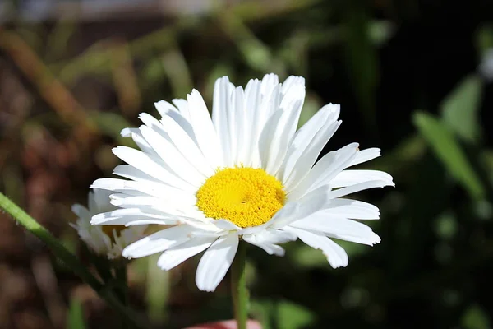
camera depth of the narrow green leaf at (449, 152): 302 mm
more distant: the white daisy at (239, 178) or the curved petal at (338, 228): the white daisy
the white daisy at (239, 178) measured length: 79 mm
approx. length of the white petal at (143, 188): 26 mm
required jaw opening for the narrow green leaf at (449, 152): 9 mm
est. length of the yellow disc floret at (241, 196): 24 mm
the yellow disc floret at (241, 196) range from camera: 216 mm
